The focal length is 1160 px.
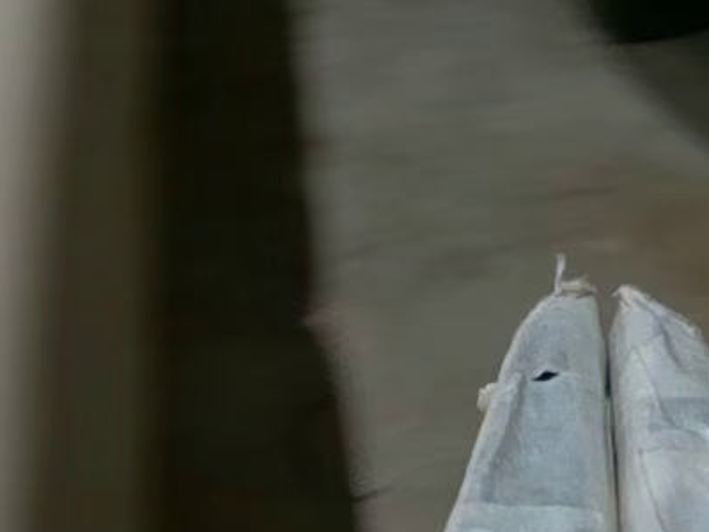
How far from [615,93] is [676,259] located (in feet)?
0.70

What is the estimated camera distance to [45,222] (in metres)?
0.43

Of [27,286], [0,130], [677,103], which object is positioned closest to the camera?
[27,286]

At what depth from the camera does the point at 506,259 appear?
95.3 cm

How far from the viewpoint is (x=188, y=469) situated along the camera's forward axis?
0.84 meters

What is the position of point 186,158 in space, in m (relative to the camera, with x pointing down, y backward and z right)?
(-0.090, -1.049, -0.144)

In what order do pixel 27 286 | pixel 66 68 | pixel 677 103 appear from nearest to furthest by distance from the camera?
pixel 27 286 < pixel 66 68 < pixel 677 103

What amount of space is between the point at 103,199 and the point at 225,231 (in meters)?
0.41

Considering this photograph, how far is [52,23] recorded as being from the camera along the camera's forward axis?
50.4cm

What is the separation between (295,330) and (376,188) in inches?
6.57

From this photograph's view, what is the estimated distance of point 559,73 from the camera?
3.621ft

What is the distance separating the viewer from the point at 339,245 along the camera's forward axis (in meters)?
0.97

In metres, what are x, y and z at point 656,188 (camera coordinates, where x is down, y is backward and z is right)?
(-0.066, -0.999, 0.266)

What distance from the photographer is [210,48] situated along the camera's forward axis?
1.15 meters

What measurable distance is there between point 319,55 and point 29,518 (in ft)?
2.75

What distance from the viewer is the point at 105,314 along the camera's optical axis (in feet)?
1.82

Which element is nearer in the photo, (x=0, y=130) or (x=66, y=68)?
(x=0, y=130)

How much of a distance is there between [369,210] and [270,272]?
106 millimetres

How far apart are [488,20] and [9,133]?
787 millimetres

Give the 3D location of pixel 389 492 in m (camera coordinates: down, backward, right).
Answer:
(0.164, -0.815, 0.025)

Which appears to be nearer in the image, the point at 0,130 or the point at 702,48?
the point at 0,130

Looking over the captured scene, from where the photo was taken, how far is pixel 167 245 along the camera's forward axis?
0.97 m
